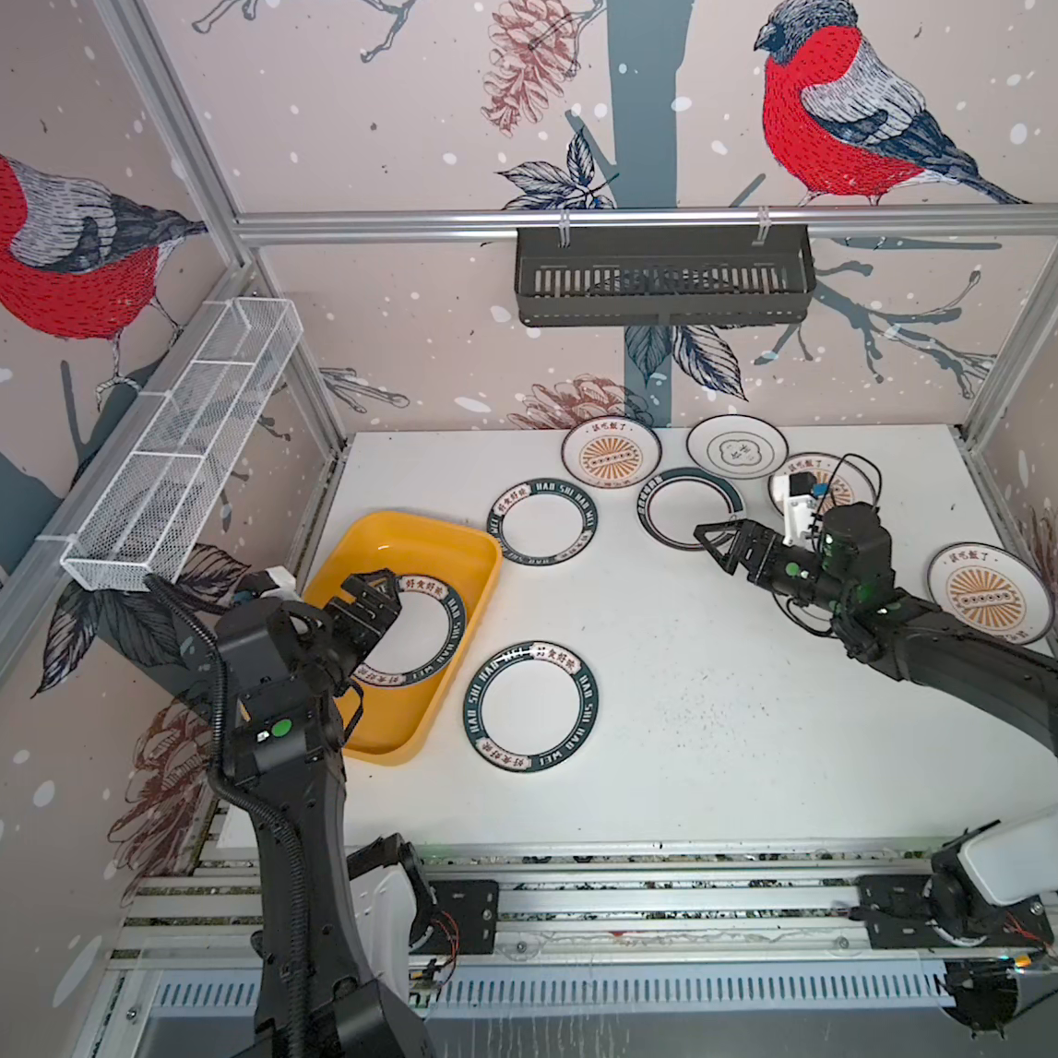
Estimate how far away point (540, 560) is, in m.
1.034
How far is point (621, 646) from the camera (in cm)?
95.6
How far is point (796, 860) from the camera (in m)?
0.805
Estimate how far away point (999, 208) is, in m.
0.945
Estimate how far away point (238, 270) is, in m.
0.959
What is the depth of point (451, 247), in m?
1.001
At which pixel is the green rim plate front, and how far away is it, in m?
(529, 707), 0.897 m
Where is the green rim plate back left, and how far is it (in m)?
(537, 521), 1.103 m
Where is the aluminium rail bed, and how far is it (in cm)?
(180, 899), 77.4 cm
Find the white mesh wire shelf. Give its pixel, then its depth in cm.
(185, 435), 80.2 cm
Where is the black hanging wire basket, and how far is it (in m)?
(575, 277), 1.076 m
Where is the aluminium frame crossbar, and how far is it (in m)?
(258, 224), 0.931 m
